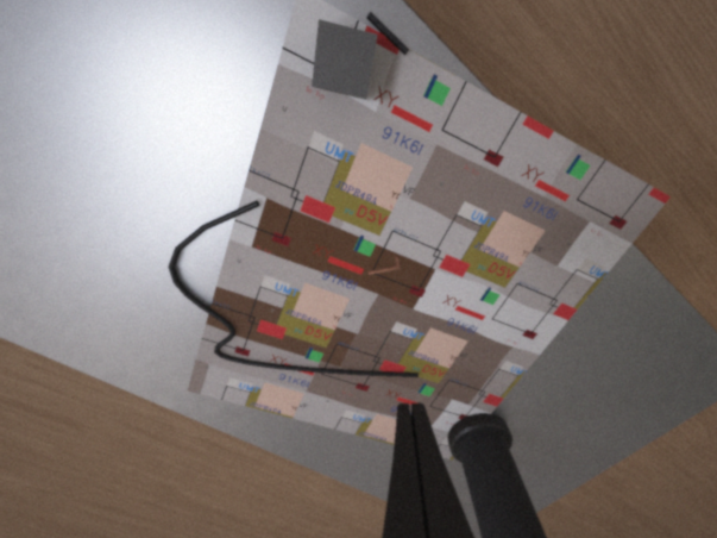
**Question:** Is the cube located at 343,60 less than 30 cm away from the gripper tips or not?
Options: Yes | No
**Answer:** Yes

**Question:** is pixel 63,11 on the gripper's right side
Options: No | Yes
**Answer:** No

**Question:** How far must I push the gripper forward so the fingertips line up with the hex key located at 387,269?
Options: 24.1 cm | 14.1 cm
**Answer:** 24.1 cm

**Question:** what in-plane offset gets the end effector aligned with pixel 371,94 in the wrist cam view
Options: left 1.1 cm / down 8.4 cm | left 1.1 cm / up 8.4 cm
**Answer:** left 1.1 cm / up 8.4 cm

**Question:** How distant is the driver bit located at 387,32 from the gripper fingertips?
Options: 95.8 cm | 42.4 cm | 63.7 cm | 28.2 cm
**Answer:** 28.2 cm

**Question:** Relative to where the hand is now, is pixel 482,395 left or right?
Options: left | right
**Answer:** right

